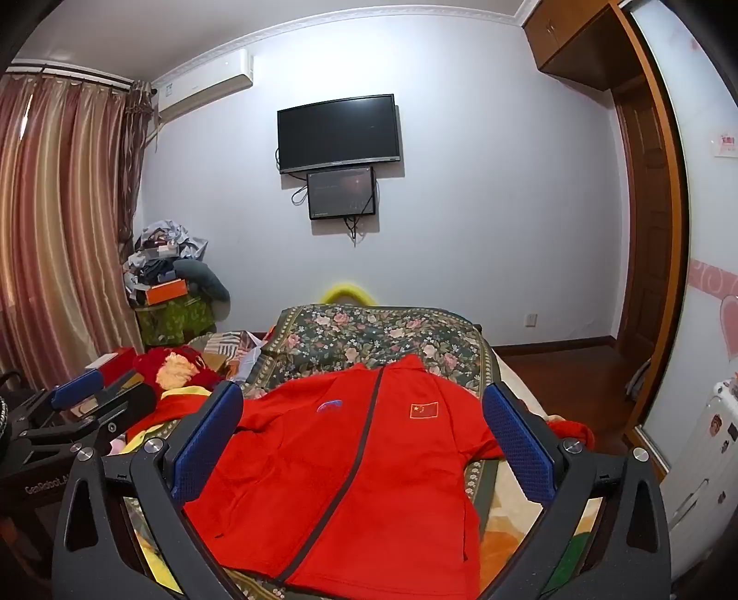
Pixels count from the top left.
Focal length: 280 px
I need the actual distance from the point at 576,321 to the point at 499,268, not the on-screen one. roughly 79.5 centimeters
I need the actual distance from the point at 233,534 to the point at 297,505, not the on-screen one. roughly 11.0 centimeters
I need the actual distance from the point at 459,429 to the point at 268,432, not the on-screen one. roughly 39.7 centimeters
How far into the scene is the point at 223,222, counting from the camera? roughly 173.7 centimeters
